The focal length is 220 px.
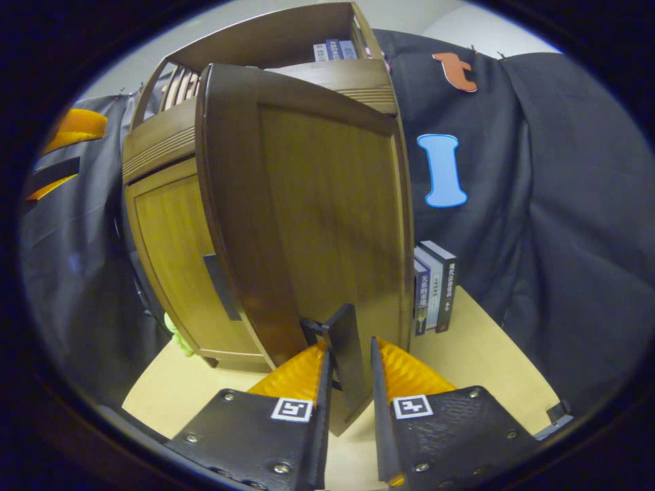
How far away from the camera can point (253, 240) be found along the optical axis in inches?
4.30

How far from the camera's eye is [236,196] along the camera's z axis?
98 mm

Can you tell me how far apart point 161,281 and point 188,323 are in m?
0.105

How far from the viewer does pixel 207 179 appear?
0.085 meters

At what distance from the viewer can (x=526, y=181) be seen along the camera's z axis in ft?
1.781

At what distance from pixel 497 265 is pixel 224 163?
91.2 centimetres

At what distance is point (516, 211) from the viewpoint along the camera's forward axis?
0.588 m

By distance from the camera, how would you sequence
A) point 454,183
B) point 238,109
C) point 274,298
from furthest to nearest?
1. point 454,183
2. point 274,298
3. point 238,109

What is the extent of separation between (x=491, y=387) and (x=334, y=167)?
0.512 m

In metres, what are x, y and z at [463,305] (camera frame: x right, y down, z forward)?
(0.422, 0.215, 0.566)

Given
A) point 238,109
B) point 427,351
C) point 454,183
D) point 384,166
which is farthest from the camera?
point 454,183

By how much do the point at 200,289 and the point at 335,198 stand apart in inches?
11.21

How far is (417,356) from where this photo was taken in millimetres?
420

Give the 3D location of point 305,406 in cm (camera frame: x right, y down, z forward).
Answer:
(-1.0, 6.7, 6.1)

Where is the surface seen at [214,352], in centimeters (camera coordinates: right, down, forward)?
(-24.0, 24.5, 36.1)

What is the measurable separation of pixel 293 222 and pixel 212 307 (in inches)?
11.35

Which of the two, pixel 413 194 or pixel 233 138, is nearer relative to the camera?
pixel 233 138

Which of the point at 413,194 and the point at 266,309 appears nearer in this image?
the point at 266,309

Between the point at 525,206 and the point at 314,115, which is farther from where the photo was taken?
the point at 525,206

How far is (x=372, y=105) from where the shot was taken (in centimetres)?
25.5

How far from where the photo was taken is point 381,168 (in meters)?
0.241

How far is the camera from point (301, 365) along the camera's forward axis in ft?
0.331

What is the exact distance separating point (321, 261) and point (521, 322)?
0.994 metres
